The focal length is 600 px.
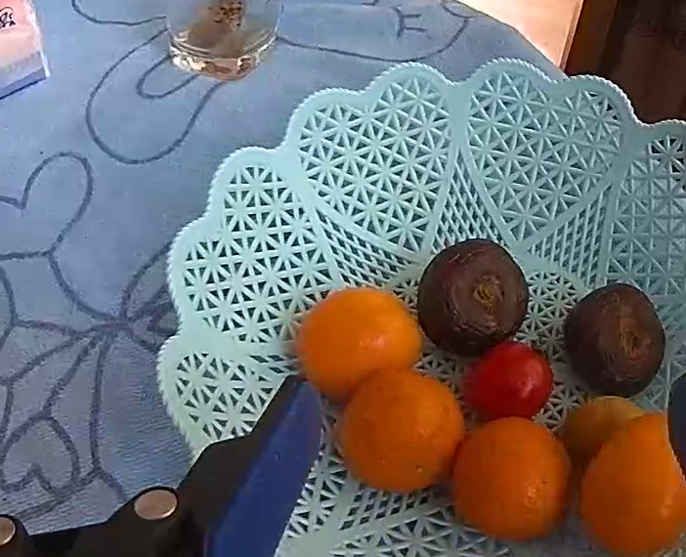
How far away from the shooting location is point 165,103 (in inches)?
12.24

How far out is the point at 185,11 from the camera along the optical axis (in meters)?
0.309

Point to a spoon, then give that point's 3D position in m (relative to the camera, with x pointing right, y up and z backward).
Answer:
(228, 6), at (-0.068, 0.143, -0.299)

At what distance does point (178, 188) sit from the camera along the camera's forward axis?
0.901 ft

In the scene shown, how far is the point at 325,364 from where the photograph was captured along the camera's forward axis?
192 millimetres

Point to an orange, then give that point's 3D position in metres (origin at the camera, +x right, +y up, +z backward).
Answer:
(638,485), at (0.076, -0.058, -0.142)

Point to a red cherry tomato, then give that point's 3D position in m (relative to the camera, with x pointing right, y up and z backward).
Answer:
(508, 379), at (0.051, -0.032, -0.183)

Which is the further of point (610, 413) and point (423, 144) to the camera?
point (423, 144)

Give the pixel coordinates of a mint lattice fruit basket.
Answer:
[521,167]

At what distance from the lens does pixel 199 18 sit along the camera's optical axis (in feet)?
1.017

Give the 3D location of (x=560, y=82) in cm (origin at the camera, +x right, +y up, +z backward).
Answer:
(8.6, 8.0, -22.3)

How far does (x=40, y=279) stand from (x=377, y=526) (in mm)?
172

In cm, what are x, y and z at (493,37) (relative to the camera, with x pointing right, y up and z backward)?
(8.8, 14.7, -33.7)

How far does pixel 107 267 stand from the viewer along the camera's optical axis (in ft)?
0.807

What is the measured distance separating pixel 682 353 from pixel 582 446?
2.37 inches

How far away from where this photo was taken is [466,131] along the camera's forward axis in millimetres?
241

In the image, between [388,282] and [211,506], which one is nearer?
[211,506]

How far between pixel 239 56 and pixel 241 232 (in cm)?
16.5

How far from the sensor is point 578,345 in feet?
0.635

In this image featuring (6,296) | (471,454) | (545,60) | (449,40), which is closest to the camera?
(471,454)

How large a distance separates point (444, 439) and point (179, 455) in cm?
9.2
